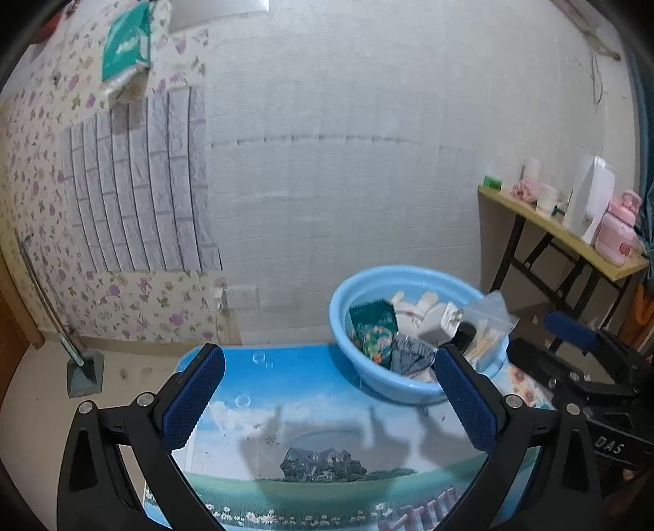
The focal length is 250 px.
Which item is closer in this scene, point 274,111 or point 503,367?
point 503,367

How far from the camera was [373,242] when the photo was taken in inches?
31.57

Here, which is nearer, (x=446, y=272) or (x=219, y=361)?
(x=219, y=361)

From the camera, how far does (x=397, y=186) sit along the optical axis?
0.710m

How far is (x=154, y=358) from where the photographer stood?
2.993 feet

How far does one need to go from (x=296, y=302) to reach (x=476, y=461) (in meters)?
0.758

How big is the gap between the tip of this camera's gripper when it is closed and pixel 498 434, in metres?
0.096

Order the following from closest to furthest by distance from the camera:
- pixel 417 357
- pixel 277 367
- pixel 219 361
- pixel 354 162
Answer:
pixel 219 361 → pixel 417 357 → pixel 277 367 → pixel 354 162

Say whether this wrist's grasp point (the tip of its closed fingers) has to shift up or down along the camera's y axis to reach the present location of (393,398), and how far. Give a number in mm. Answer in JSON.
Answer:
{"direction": "down", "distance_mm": 118}

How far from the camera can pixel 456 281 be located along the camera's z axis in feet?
1.256

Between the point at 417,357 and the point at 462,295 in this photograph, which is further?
the point at 462,295

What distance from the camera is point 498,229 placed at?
0.841m

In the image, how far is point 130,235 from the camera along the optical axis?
0.645 m

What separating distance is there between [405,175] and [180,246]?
29.12 inches

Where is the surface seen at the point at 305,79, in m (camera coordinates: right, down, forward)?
(-0.060, -0.508, 0.509)

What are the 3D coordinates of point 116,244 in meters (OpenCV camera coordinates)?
(-0.750, -0.104, 0.646)

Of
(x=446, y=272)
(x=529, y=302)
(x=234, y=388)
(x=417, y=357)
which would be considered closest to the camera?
(x=417, y=357)

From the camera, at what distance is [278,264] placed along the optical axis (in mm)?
794

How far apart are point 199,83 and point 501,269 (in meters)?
1.192

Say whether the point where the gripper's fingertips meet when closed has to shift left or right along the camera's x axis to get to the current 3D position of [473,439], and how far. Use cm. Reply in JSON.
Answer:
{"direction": "right", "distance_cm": 5.1}

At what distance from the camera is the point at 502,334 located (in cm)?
23.7

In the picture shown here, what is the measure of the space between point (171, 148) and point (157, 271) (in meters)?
0.428

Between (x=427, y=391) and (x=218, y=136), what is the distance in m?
0.711

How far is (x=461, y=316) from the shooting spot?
0.846ft

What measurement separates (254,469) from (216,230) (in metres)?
0.657

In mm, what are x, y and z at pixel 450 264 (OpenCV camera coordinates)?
(476, -34, 900)

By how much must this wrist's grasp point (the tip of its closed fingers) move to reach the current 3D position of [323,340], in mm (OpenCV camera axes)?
(-20, 243, 885)
